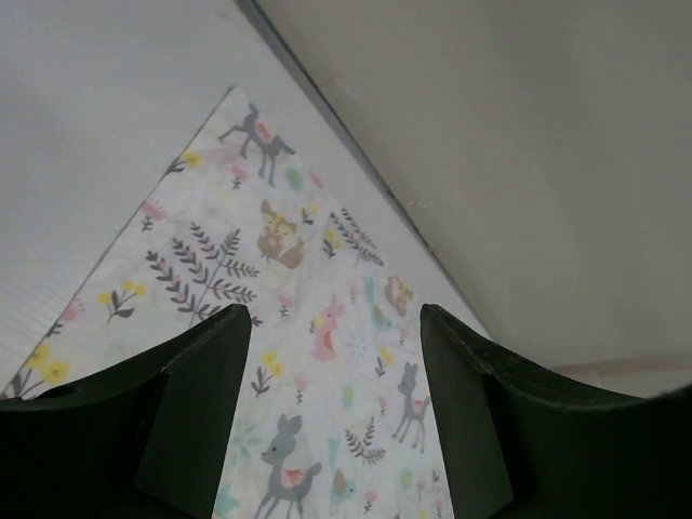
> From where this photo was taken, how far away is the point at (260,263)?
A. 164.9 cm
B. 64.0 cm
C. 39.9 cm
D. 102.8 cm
C.
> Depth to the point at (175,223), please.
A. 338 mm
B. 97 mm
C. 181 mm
A.
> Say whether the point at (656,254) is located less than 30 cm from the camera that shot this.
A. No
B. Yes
A.
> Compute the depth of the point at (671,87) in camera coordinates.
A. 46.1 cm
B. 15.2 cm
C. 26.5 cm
A.
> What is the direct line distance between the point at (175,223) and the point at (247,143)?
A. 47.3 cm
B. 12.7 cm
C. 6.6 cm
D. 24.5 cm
B.
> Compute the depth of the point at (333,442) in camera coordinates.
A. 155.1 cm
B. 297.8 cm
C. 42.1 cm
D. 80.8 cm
C.
